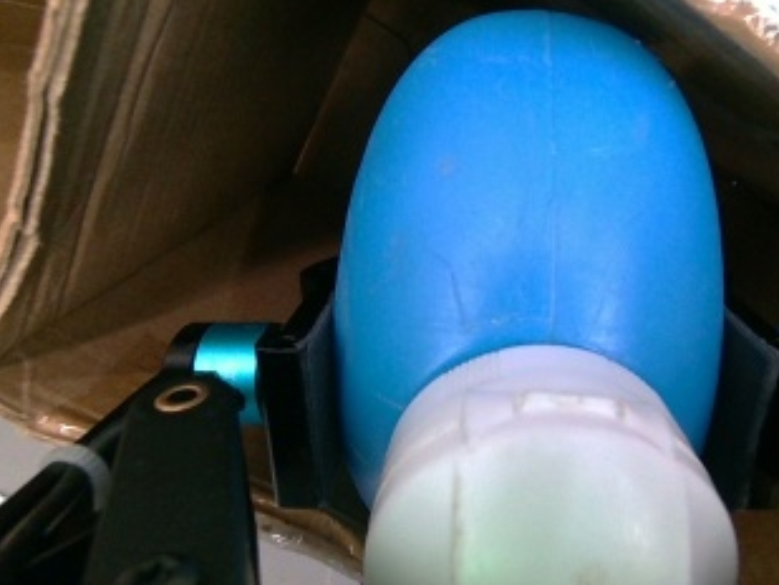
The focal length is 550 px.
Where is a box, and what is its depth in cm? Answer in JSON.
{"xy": [152, 109], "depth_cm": 8.9}
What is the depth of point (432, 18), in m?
0.21
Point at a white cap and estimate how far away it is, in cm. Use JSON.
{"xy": [548, 490], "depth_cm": 5.2}
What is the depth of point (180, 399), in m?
0.07
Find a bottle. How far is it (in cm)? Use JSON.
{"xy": [530, 301], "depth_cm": 7.3}
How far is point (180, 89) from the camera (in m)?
0.10
